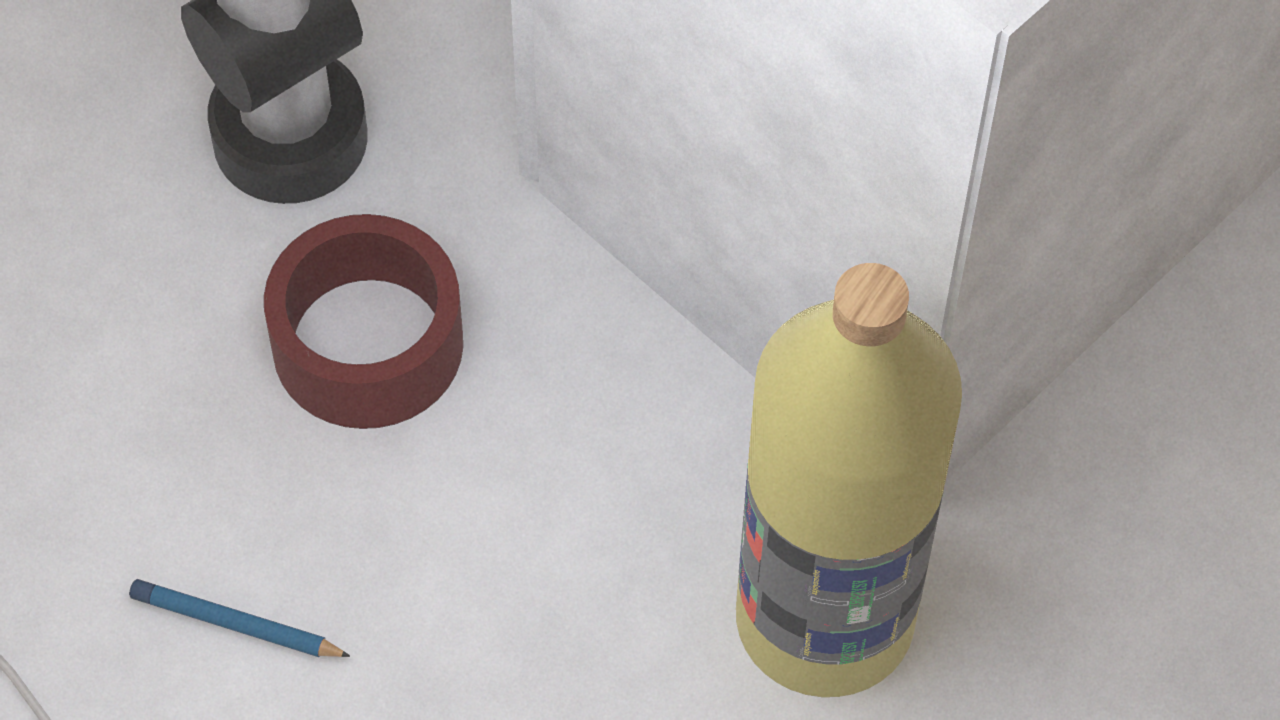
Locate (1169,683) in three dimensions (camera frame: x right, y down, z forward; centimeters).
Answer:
(25.6, 15.7, 151.5)

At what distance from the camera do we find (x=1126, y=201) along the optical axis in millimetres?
1478

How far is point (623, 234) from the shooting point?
5.249ft

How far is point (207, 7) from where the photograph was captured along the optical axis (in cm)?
153.7

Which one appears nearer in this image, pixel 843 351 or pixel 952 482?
pixel 843 351

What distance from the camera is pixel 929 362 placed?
1.299 meters

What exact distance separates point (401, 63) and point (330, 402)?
0.730 ft

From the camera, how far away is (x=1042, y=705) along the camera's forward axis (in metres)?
1.509

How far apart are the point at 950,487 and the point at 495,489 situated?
0.746 feet

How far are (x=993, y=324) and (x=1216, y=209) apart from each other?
0.743 ft

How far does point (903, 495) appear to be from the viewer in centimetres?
132.9

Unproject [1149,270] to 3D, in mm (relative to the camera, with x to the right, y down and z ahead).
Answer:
(260, -46, 1595)

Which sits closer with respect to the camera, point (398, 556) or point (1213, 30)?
point (1213, 30)

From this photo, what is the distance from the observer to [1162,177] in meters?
1.498

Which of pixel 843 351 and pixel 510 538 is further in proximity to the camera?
pixel 510 538

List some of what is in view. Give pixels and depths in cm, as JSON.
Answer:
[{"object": "pen", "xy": [233, 619], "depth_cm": 151.6}]

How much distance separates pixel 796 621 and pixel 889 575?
0.208ft

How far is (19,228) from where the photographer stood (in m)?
1.634
